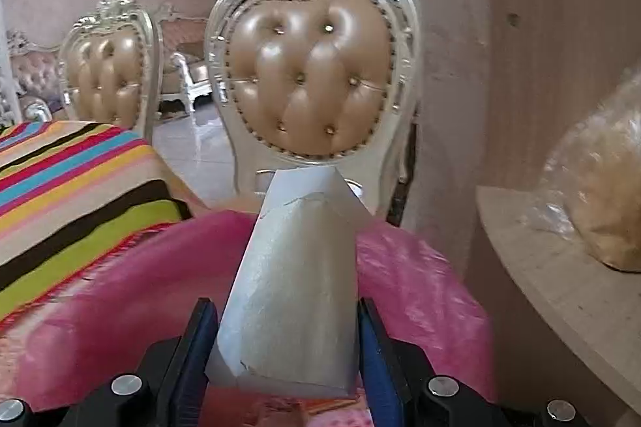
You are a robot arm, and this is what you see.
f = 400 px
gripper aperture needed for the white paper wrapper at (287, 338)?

1.5 in

